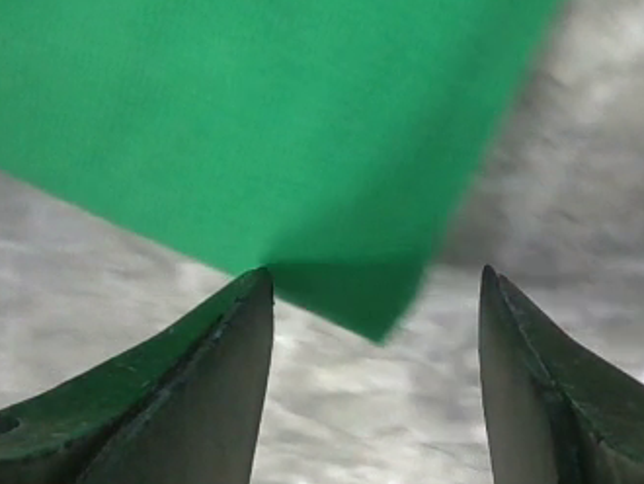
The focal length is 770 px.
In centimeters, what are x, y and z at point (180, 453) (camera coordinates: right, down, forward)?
(-1.6, 2.5, 9.4)

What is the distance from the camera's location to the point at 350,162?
0.160 m

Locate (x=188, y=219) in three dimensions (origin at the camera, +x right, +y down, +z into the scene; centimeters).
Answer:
(-3.0, -0.5, 17.7)

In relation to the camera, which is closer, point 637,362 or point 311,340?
point 637,362

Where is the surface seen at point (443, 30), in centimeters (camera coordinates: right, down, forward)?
(2.3, -4.0, 14.2)

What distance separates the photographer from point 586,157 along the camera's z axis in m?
0.149

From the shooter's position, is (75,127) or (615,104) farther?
(75,127)

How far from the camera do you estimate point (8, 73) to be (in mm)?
173

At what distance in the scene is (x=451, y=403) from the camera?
0.608 feet

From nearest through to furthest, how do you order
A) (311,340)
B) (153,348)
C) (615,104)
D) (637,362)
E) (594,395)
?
(594,395), (153,348), (615,104), (637,362), (311,340)

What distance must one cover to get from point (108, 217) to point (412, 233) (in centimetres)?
7.4

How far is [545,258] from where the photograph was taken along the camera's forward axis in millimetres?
161

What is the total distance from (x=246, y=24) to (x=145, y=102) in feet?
0.096

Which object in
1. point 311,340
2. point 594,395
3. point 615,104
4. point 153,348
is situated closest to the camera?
point 594,395

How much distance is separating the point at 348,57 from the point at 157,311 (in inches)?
3.58

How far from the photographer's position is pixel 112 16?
0.160 m

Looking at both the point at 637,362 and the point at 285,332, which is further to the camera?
the point at 285,332

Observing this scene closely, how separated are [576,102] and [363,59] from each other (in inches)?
1.68

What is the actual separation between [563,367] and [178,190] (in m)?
0.104

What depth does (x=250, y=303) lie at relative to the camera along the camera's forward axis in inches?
5.19

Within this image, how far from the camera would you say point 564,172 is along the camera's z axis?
0.499 ft

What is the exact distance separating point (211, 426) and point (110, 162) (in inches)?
3.41

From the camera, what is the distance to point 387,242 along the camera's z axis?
165 mm
